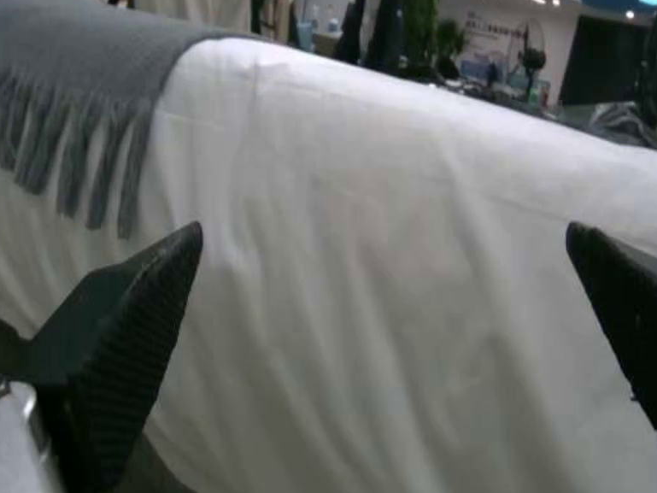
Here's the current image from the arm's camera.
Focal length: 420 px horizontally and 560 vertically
depth of the spot at pixel <144, 31> relative to the spot at pixel <338, 442>, how much more
Measure in centimetres.
Answer: 11.7
depth of the spot at pixel <17, 52> relative to the spot at pixel <623, 214>, how much more
Measure in centimetres.
Answer: 24.8
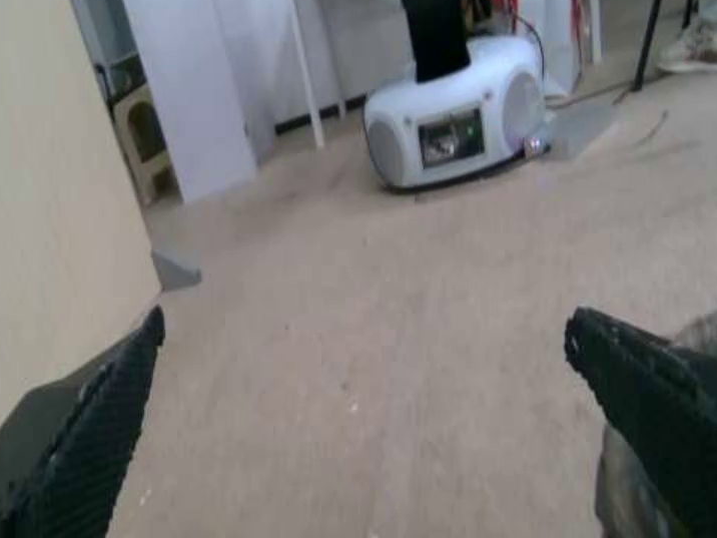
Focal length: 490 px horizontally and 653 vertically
depth of the spot at pixel <320, 50> relative to the spot at pixel <443, 104>, how much more
Measure in centimetres.
Answer: 103.7
depth of the spot at pixel <171, 70> relative to the spot at pixel <401, 123>, how much more
Measure in centimetres.
Answer: 53.7
